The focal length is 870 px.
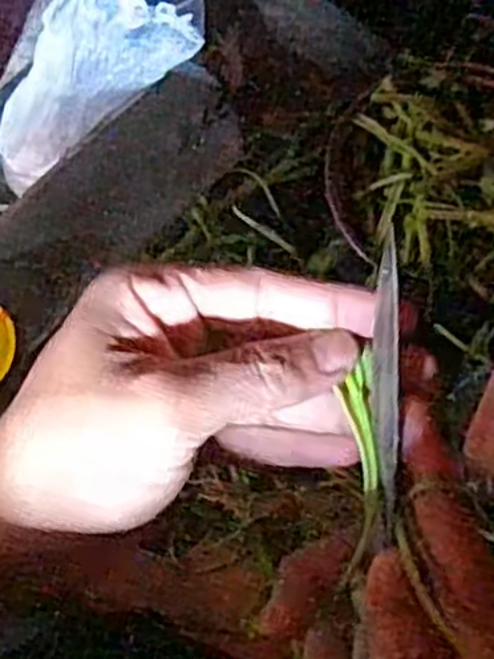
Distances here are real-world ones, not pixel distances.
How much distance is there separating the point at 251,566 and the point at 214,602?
0.02m

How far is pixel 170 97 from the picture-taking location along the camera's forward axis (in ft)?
1.98

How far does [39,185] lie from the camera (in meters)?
0.58

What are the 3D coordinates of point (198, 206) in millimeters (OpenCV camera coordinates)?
(-38, -92, 654)

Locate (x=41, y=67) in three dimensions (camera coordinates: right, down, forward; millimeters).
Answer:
(-127, -161, 527)

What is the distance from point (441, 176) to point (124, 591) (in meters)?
0.39

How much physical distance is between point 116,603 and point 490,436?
1.256 ft

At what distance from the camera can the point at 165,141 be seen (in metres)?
0.62

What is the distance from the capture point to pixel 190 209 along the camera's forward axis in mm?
650

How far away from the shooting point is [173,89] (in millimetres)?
602

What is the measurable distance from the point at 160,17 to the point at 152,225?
0.587 ft

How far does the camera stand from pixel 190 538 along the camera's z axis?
0.32m

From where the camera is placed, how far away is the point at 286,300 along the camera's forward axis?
0.27 meters

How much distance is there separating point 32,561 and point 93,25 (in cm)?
31.4

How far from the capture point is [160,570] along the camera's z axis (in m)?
0.32

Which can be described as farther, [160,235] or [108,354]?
[160,235]

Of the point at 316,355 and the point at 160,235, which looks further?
the point at 160,235

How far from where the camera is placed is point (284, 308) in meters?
0.27

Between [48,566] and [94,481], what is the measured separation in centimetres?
8.3

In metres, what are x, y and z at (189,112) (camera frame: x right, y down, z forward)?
(-0.042, -0.153, 0.614)
